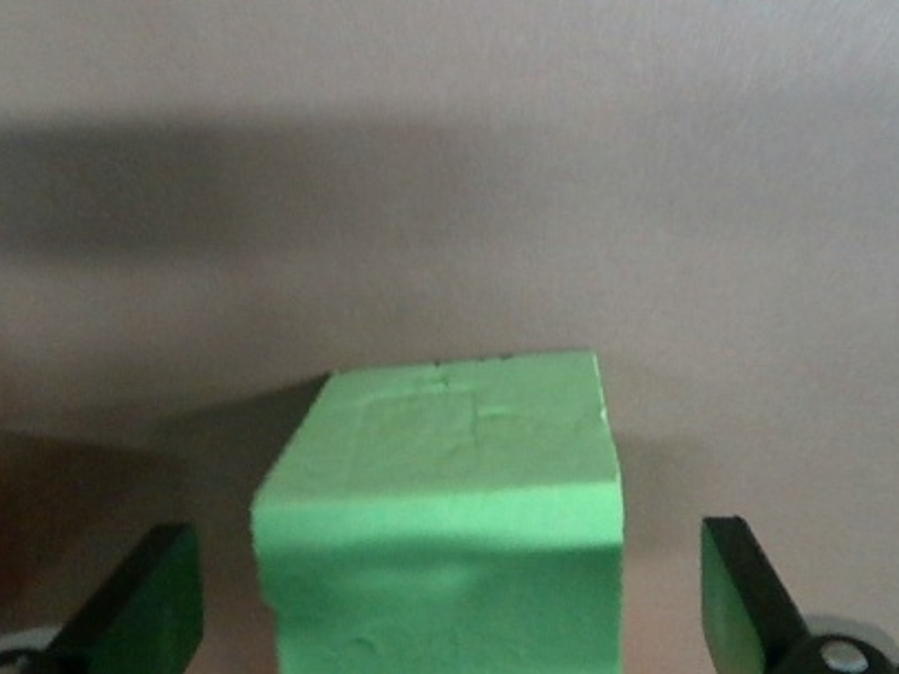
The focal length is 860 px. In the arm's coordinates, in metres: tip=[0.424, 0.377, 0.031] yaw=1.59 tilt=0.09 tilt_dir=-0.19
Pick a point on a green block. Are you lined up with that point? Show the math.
Green block: pixel (442, 551)
Where the gripper would land: (452, 531)
Error right in the picture ≈ 0.001 m
Error up in the picture ≈ 0.017 m (measured parallel to the ground, though from here the point appears below the landing spot)
Picture right, in the arm's axes = (cos(yaw), sin(yaw)) = (cos(1.59), sin(1.59)) = (-0.019, 1.000)
Picture up, in the arm's axes = (-sin(yaw), cos(yaw)) = (-1.000, -0.019)
Move = error right * picture right + error up * picture up = 0.001 * (-0.019, 1.000) + 0.017 * (-1.000, -0.019) = (-0.017, 0.001) m
New position = tip + move = (0.424, 0.377) + (-0.017, 0.001) = (0.407, 0.378) m
Distance to move = sqrt((-0.017)^2 + 0.001^2) = 0.017 m
Lined up (within 0.02 m)? 0.017 < 0.02, so yes
